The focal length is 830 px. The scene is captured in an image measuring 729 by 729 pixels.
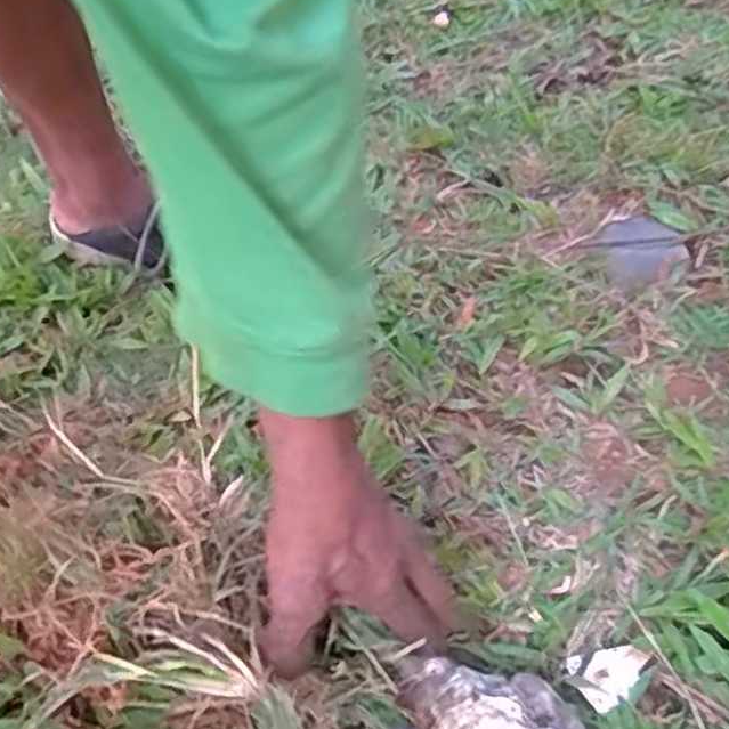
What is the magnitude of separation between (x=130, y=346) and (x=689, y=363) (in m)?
0.432

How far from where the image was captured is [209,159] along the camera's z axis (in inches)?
10.86

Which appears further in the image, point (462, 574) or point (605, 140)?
point (605, 140)

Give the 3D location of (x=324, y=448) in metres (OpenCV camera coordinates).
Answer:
(-0.018, 0.039, 0.382)

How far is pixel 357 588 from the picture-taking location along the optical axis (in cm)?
41.6

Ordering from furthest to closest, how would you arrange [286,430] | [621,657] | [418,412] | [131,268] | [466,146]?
[466,146]
[131,268]
[418,412]
[621,657]
[286,430]

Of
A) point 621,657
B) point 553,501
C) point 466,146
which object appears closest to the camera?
point 621,657

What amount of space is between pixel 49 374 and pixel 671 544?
47.7cm

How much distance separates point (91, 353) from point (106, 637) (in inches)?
12.26

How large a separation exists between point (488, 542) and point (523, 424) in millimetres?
95

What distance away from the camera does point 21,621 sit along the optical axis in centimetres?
41.5

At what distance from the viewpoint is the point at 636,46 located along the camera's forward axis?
861mm

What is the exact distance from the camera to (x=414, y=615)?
463mm

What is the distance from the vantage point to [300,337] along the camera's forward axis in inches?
13.20

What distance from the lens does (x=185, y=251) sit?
13.51 inches

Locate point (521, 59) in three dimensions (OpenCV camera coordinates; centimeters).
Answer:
(16.6, -32.0, 87.8)

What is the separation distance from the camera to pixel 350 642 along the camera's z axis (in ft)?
1.466

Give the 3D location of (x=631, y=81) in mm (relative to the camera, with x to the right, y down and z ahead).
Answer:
(264, -280, 825)

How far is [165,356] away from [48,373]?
0.306ft

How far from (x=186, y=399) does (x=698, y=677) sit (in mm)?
397

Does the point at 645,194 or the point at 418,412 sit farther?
the point at 645,194

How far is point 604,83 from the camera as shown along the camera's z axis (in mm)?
835
